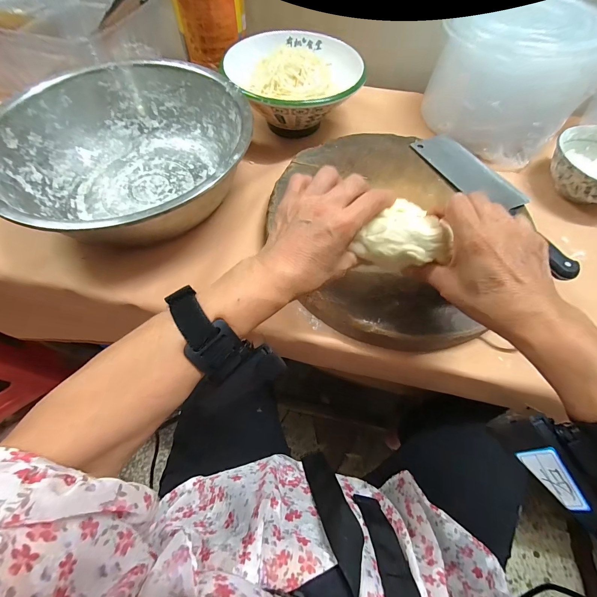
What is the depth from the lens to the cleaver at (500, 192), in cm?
41.6
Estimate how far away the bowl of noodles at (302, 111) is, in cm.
52.1
